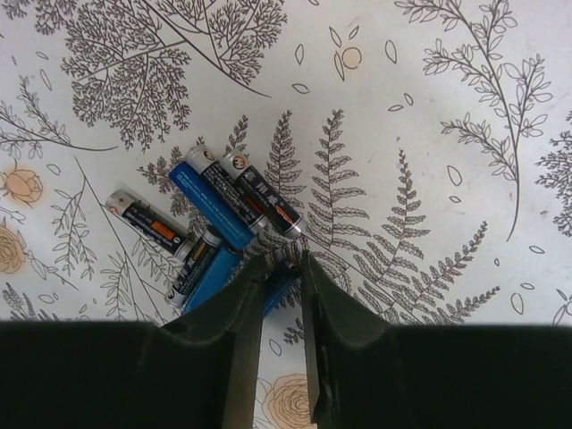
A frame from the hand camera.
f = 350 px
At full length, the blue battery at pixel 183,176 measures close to 0.04 m.
